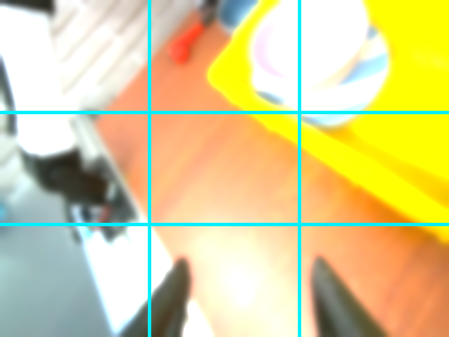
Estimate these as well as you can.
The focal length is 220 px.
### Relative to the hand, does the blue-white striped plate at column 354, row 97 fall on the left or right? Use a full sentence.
Aligning the TCP with the blue-white striped plate at column 354, row 97 requires a shift to the right.

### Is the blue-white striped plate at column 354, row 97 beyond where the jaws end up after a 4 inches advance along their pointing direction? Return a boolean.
true

